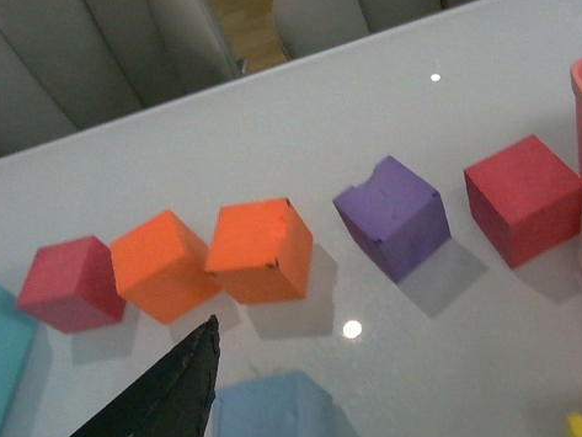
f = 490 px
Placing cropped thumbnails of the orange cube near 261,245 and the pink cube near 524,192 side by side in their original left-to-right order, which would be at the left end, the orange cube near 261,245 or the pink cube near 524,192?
The orange cube
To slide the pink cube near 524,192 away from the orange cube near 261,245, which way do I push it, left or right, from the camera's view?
Right
